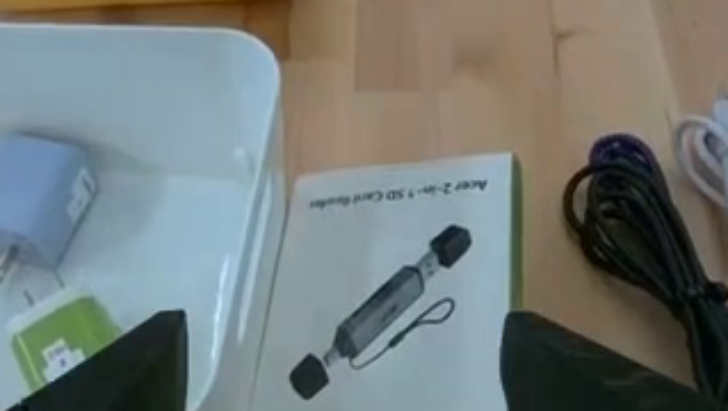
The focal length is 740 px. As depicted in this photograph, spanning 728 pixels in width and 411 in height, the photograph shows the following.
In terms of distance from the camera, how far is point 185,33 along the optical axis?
239 mm

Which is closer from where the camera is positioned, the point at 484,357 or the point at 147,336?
the point at 147,336

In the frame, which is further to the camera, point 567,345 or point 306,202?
point 306,202

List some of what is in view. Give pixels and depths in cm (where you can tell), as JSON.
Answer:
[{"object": "dark cable", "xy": [685, 291]}, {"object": "white flat Acer packet", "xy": [386, 339], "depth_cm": 24.1}]

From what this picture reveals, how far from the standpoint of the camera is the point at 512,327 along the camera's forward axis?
10.7cm

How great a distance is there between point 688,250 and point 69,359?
212mm

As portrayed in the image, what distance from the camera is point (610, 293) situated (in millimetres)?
282

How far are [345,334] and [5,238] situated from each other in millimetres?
137

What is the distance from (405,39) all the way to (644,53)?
0.107 metres

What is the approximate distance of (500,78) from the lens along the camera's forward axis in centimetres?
34.1

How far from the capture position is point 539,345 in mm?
96

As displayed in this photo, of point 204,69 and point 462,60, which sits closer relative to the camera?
point 204,69

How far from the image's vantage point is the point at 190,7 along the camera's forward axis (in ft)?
1.203

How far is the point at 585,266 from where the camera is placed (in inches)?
11.36

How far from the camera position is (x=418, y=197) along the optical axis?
10.49 inches

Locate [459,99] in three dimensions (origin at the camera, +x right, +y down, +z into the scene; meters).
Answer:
(0.041, -0.047, 0.334)

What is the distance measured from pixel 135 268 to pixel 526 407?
217mm

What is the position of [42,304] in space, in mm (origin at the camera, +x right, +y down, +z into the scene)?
(-111, 34, 243)
